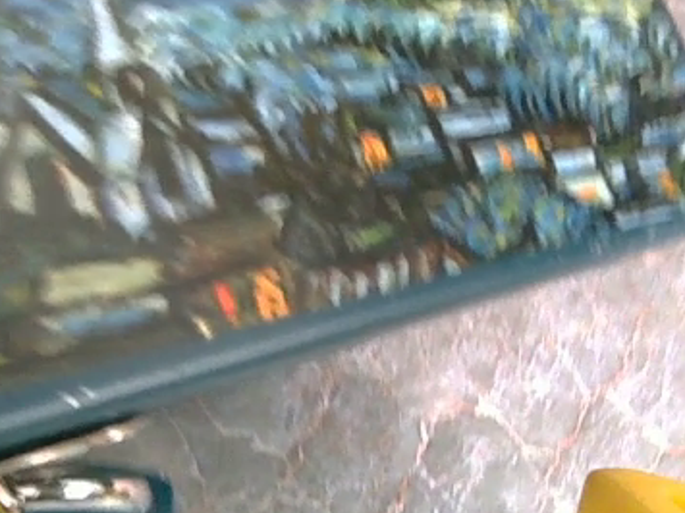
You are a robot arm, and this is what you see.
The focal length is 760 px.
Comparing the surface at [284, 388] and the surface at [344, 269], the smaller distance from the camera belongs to the surface at [344, 269].
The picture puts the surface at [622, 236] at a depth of 7.8 cm.
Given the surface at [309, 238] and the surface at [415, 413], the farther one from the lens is the surface at [415, 413].
